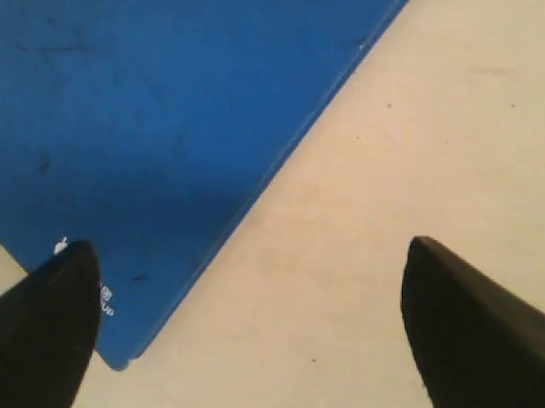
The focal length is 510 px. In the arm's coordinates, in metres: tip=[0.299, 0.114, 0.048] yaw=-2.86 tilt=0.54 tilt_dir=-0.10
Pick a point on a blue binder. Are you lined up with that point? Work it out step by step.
Blue binder: at (131, 68)
Where the gripper would land: (326, 214)
Error right in the picture ~ -0.071 m
Error up in the picture ~ 0.046 m
Picture right, in the arm's axes = (cos(yaw), sin(yaw)) = (cos(-2.86), sin(-2.86)) = (-0.961, -0.278)
Picture up, in the arm's axes = (-sin(yaw), cos(yaw)) = (0.278, -0.961)
Move = error right * picture right + error up * picture up = -0.071 * (-0.961, -0.278) + 0.046 * (0.278, -0.961) = (0.081, -0.024) m
Goal = tip + move = (0.299, 0.114) + (0.081, -0.024) = (0.380, 0.090) m
Length of the move = sqrt(0.081**2 + (-0.024)**2) = 0.084 m
Lined up (within 0.02 m)? 0.084 >= 0.02, so no
